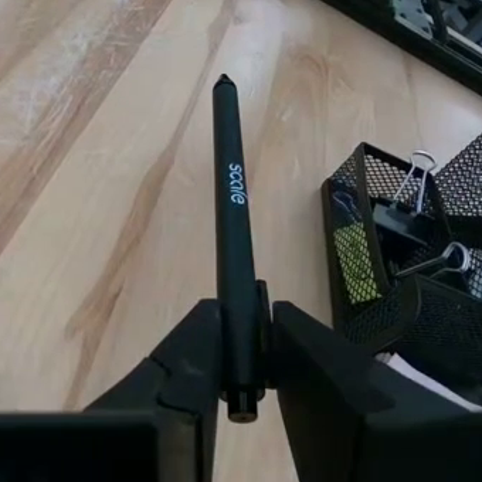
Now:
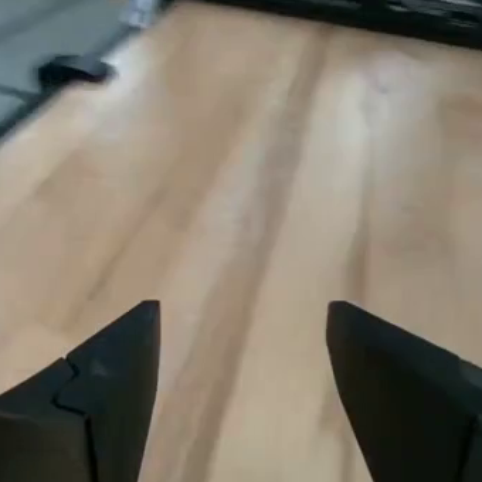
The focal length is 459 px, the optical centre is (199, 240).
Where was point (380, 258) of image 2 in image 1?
[179, 181]
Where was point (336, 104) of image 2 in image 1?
[186, 17]
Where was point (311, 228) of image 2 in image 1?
[117, 137]
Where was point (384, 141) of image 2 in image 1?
[222, 68]
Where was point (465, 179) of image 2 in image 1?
[283, 124]
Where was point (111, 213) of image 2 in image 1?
out of view
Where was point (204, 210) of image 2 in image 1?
[1, 90]
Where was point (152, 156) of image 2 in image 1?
out of view
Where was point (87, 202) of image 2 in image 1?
out of view
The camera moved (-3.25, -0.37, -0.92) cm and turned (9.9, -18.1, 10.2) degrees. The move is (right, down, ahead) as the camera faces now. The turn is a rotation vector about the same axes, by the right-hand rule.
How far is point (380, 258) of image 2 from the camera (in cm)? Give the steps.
In image 1: (179, 181)
Lens distortion: small
With the camera's turn undone = (179, 181) rotated by (-9.9, 18.1, -10.2) degrees = (323, 252)
Shift in x = 323 - 380 = -57 px
Pixels from centre = 323 - 199 = 124 px
Depth = (focal length * move right - pixels from centre * move ahead) / shift = (459 * (-3.25) - 124 * (-0.92)) / (-57) = (-1491.75 - (-114.08)) / (-57) = -1377.67 / (-57) = 24.2 cm
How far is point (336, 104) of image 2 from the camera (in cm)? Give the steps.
In image 1: (186, 17)
Lens distortion: small
With the camera's turn undone = (186, 17) rotated by (-9.9, 18.1, -10.2) degrees = (298, 97)
Shift in x = 298 - 336 = -38 px
Pixels from centre = 298 - 199 = 99 px
Depth = (focal length * move right - pixels from centre * move ahead) / shift = (459 * (-3.25) - 99 * (-0.92)) / (-38) = (-1491.75 - (-91.08)) / (-38) = -1400.67 / (-38) = 36.9 cm
